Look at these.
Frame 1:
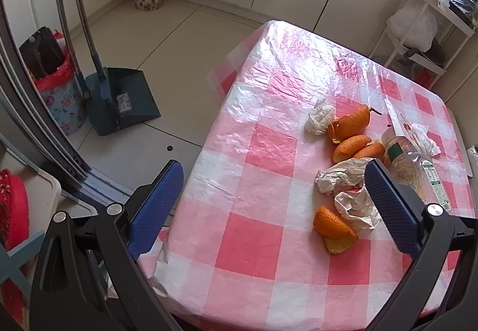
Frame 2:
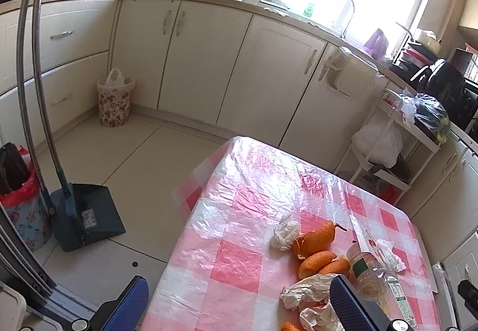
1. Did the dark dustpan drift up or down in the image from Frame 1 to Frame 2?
down
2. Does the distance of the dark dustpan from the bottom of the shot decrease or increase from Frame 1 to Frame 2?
decrease
